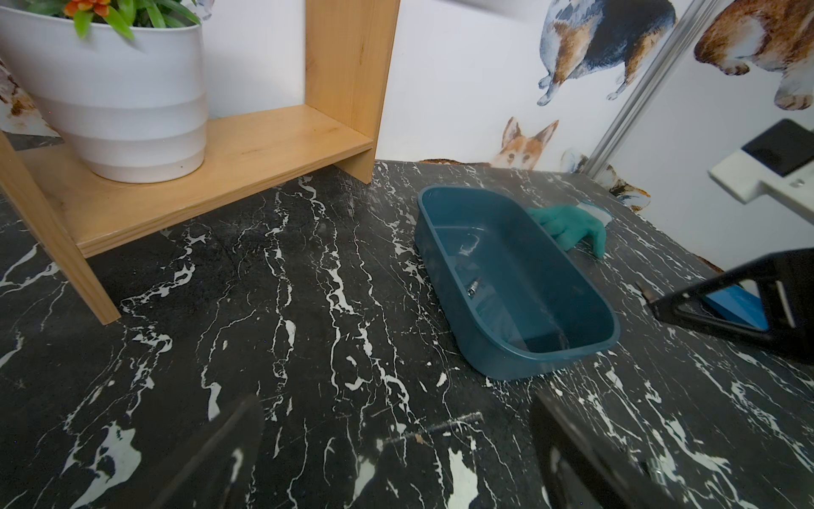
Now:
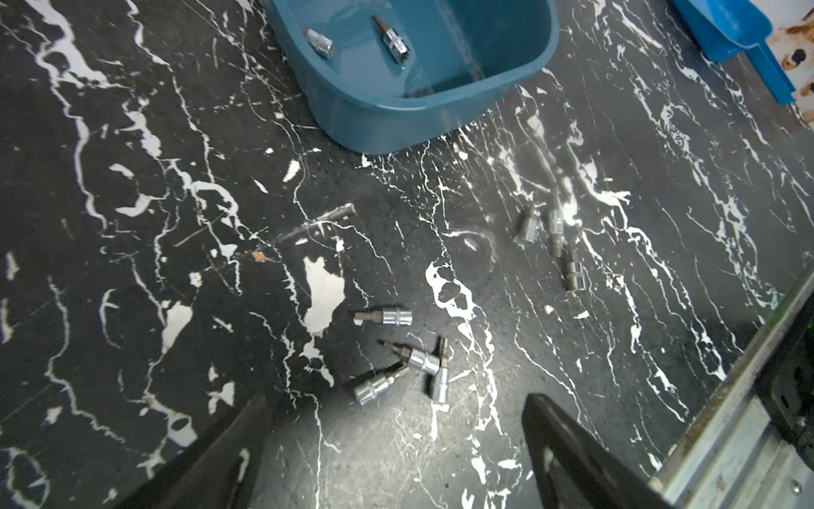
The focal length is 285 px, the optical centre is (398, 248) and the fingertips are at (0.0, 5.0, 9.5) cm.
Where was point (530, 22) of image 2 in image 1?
[594, 308]
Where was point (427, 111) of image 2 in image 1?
[536, 361]
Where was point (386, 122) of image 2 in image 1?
[508, 359]
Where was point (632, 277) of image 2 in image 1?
out of view
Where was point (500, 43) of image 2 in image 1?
[576, 320]
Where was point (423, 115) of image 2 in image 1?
[533, 362]
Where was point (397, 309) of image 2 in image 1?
out of view
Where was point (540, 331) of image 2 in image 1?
out of view
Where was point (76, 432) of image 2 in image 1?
out of view
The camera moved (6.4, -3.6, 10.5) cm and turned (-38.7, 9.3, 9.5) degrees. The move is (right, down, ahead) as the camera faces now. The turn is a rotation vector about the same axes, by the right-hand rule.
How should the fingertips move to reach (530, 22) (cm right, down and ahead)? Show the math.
Match in image 1: (594, 308)
Lens distortion: small, but non-square pixels can throw off triangulation
Depth by eye: about 18.4 cm
Right of the camera: about 8.6 cm
Down from the camera: about -13.7 cm
From the fingertips = (right, down, depth) - fingertips = (8.6, -13.7, 18.4) - (0.0, 5.0, 9.5) = (8.6, -18.7, 8.9) cm
Between the fingers? no
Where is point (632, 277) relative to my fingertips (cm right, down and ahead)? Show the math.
Match in image 1: out of view, so can't triangulate
Depth by eye: about 23.5 cm
Right of the camera = (x - centre x) * depth / focal length = (632 - 398) * 23.5 / 285 = 19.3 cm
Down from the camera = (y - centre y) * depth / focal length = (277 - 248) * 23.5 / 285 = 2.4 cm
From the fingertips = (right, down, depth) - fingertips = (19.3, 2.4, 23.5) - (0.0, 5.0, 9.5) = (19.3, -2.6, 14.0) cm
Between the fingers? no
